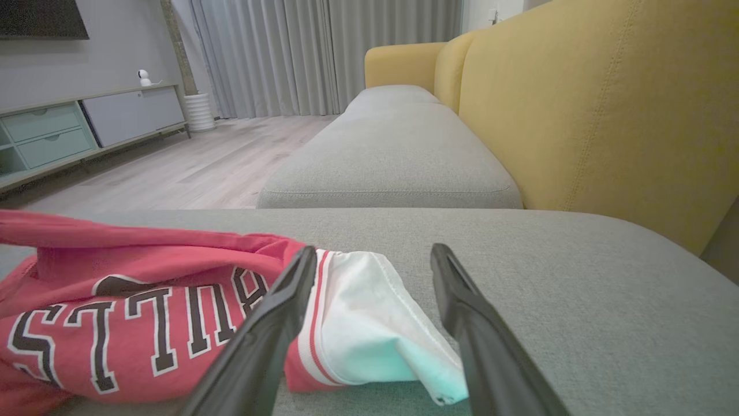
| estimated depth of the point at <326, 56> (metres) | 3.21 |
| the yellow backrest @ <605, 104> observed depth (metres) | 0.41 |
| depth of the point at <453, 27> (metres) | 2.98 |
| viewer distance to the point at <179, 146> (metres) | 2.49 |
